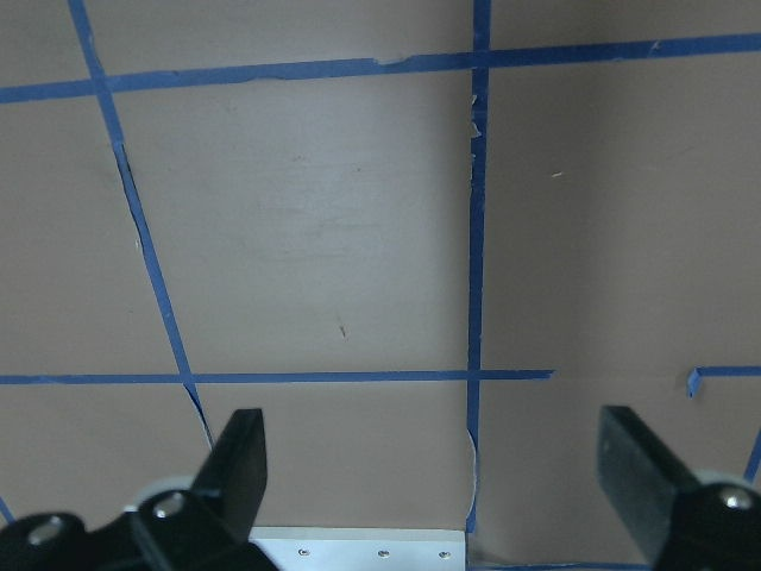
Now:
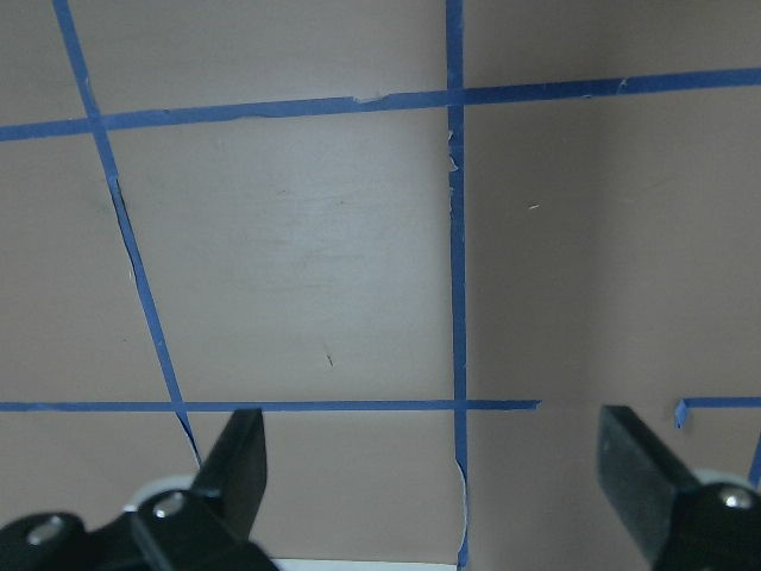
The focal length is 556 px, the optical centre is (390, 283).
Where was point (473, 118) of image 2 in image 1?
[499, 81]
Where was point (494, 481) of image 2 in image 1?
[504, 449]
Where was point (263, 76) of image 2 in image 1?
[279, 35]
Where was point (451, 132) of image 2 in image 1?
[475, 96]
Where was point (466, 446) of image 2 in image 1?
[478, 416]
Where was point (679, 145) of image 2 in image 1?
[708, 112]
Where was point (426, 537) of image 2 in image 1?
[435, 504]
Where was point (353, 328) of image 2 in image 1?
[368, 299]
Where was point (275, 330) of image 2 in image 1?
[287, 301]
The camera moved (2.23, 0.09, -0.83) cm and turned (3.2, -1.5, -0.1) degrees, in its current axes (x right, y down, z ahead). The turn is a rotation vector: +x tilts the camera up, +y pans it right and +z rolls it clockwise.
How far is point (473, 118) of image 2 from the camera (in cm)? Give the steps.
Same point in image 1: (499, 81)
Lens distortion: small
With the camera's turn undone = (499, 81) rotated by (-3.2, 1.5, 0.1) degrees = (512, 115)
Shift in x = 512 - 473 = 39 px
Pixels from centre = 512 - 390 = 122 px
Depth = (focal length × move right - pixels from centre × move ahead) / shift = (556 × 2.23 - 122 × (-0.83)) / 39 = (1239.88 - (-101.26)) / 39 = 1341.14 / 39 = 34.4 cm
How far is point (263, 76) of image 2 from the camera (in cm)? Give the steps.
Same point in image 1: (279, 35)
Lens distortion: small
With the camera's turn undone = (279, 35) rotated by (-3.2, 1.5, 0.1) degrees = (297, 72)
Shift in x = 297 - 263 = 34 px
Pixels from centre = 297 - 390 = -93 px
Depth = (focal length × move right - pixels from centre × move ahead) / shift = (556 × 2.23 - (-93) × (-0.83)) / 34 = (1239.88 - 77.19) / 34 = 1162.69 / 34 = 34.2 cm
